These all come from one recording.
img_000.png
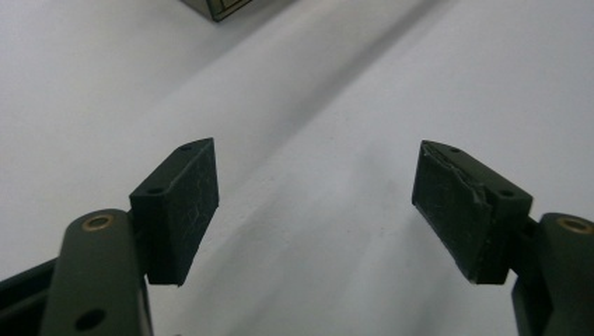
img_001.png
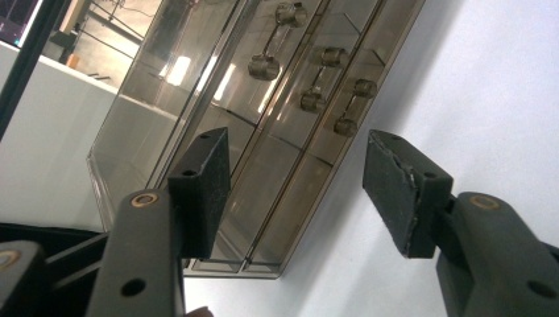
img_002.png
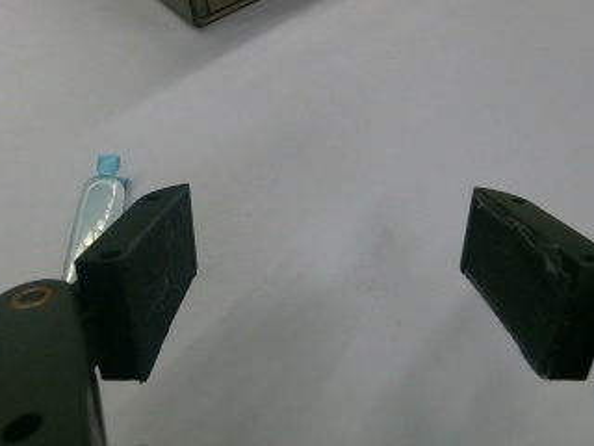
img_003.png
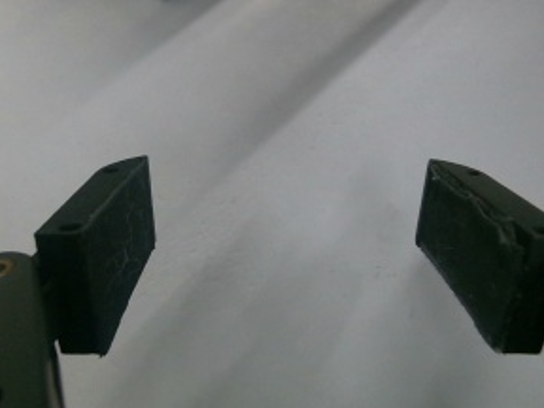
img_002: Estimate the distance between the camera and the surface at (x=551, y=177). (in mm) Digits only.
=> 161
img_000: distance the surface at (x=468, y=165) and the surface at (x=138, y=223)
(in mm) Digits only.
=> 87
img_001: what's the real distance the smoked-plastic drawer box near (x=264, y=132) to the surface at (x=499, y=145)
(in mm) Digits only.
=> 111
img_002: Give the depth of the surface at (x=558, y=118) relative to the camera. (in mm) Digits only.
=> 178
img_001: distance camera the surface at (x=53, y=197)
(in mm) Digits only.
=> 1203
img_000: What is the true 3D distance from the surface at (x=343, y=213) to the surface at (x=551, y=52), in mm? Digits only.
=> 144
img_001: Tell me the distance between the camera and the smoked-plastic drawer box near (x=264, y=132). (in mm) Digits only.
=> 142
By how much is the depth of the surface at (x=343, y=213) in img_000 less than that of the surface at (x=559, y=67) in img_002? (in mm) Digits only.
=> 69
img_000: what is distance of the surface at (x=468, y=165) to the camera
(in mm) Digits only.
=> 83
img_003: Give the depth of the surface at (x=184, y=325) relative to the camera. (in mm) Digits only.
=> 122
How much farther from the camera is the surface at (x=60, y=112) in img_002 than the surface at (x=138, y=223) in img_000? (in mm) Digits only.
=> 104
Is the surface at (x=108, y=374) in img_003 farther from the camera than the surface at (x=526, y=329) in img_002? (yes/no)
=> Yes
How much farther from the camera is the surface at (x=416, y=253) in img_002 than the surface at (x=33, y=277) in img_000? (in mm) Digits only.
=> 80
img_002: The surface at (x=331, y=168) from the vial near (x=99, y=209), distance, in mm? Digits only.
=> 89
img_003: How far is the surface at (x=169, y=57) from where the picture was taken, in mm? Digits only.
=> 172
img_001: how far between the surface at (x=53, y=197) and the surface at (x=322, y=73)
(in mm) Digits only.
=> 1456
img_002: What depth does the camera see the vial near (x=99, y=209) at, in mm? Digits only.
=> 148
